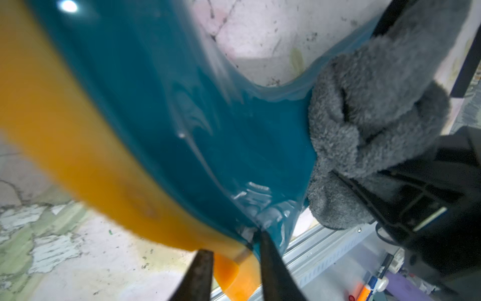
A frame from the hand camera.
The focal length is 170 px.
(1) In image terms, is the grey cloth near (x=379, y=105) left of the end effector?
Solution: no
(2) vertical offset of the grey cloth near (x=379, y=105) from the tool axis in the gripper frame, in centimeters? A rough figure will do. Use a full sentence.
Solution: In the gripper's frame, the vertical correction needed to align with the grey cloth near (x=379, y=105) is 7 cm up.
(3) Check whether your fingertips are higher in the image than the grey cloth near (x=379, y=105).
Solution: No.
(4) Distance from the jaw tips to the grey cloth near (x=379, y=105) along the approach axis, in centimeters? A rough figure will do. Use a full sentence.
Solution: The forward offset of the grey cloth near (x=379, y=105) from the gripper's fingertips along the approach axis is 2 cm.
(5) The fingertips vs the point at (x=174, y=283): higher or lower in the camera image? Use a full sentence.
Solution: In the camera image, the fingertips appear higher than the point at (x=174, y=283).
